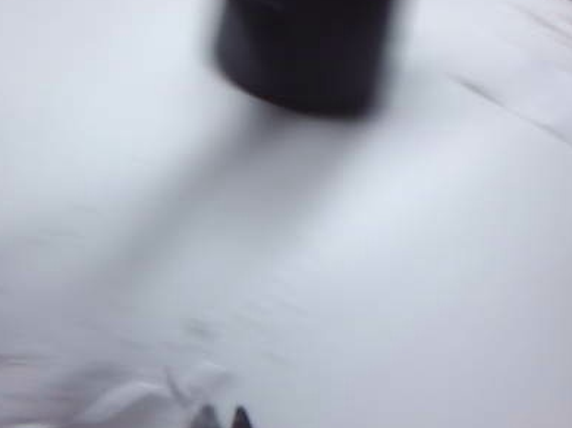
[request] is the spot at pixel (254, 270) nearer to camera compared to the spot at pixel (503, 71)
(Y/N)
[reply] Y
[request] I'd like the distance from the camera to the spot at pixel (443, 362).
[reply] 29.8 centimetres
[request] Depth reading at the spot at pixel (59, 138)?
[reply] 34.9 centimetres
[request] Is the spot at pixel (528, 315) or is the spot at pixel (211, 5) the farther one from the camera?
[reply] the spot at pixel (211, 5)
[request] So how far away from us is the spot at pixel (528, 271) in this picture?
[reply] 36.4 centimetres
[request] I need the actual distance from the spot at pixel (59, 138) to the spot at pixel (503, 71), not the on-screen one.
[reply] 39.4 centimetres
